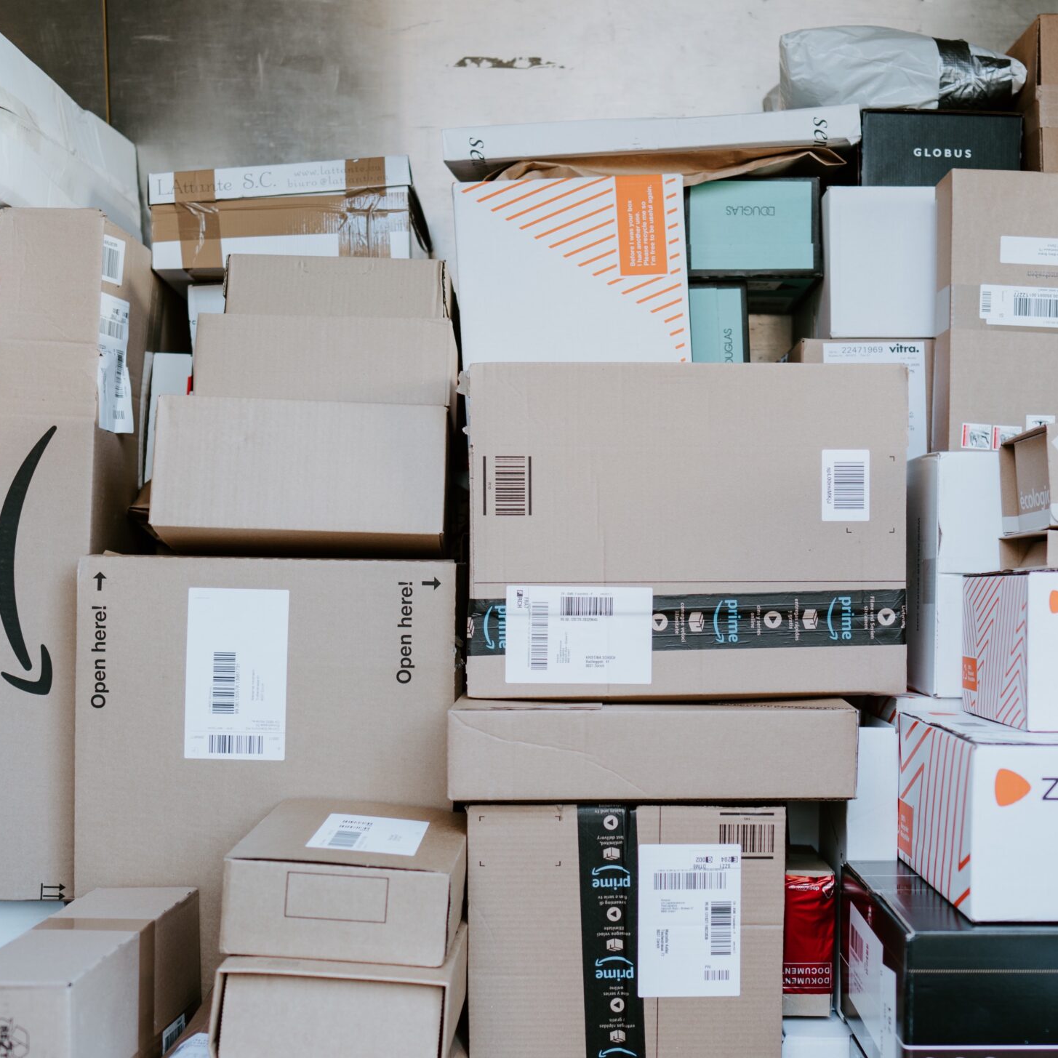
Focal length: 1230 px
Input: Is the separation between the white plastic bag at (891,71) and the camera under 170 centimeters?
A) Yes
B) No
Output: A
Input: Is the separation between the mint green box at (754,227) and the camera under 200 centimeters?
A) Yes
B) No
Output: A
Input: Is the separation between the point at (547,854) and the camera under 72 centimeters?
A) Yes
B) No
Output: B
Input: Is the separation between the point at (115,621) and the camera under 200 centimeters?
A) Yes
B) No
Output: A
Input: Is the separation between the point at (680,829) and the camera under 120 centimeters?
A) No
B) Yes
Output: B
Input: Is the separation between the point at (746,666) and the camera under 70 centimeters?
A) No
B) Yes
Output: A
